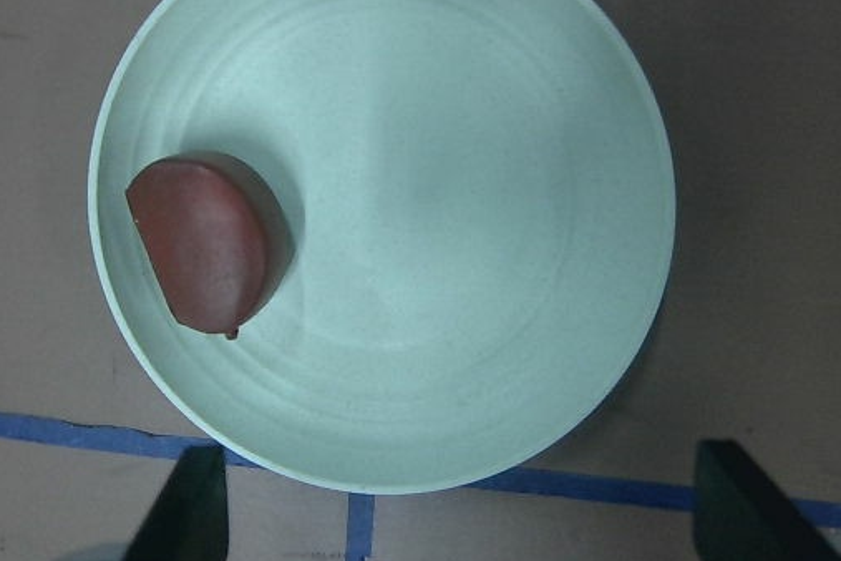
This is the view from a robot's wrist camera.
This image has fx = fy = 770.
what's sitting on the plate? A reddish-brown, roughly half-round piece is on the plate.
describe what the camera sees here A pale green round plate holding one dark reddish-brown chunk sits on a brown surface marked with blue tape, with dark gripper fingers at the bottom corners.
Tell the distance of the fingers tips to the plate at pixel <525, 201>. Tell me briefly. Something like 0.129 m.
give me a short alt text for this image Reddish-brown wedge on pale green plate
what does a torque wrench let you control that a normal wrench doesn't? The tightening torque applied
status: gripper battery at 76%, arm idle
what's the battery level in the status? The gripper battery is at 76%.
